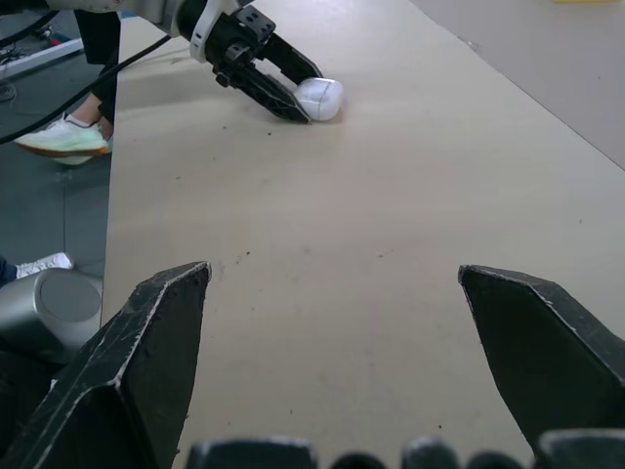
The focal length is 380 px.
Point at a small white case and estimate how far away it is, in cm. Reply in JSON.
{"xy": [320, 99], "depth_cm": 32.6}
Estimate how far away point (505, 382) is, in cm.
8.4
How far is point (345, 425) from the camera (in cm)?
17.5
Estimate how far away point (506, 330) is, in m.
0.08
